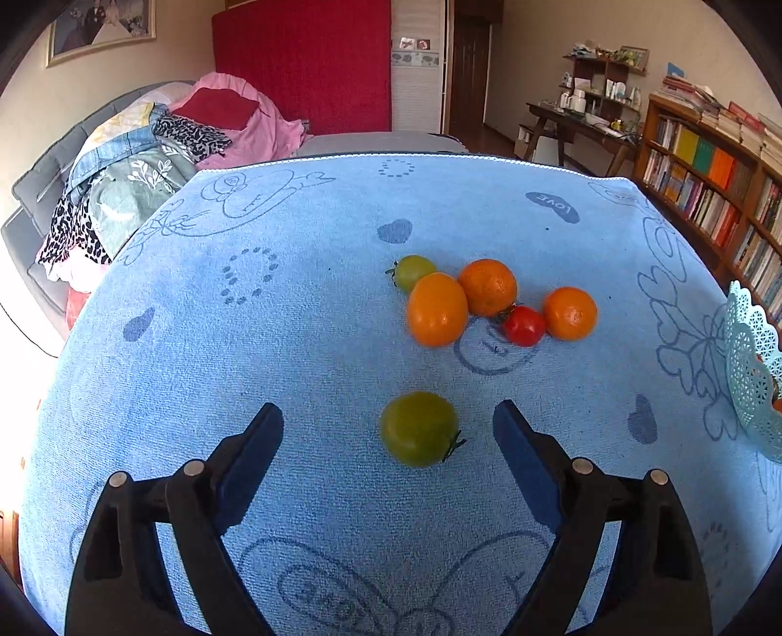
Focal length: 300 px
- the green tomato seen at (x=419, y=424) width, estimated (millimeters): 34
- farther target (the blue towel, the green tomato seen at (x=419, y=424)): blue towel
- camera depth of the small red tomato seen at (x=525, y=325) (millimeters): 169
